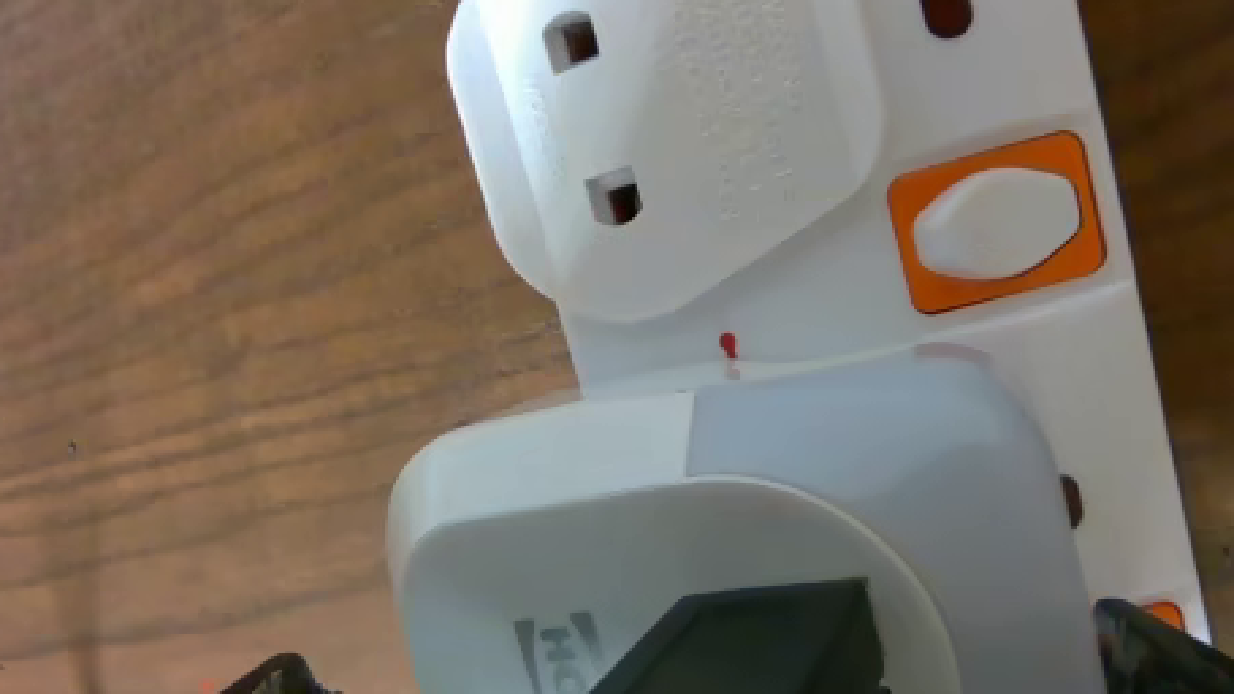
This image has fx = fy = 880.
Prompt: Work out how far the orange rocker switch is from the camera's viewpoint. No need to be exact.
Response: about 9cm

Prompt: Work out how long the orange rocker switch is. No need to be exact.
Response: about 2cm

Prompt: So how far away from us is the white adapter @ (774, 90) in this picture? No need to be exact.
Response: about 9cm

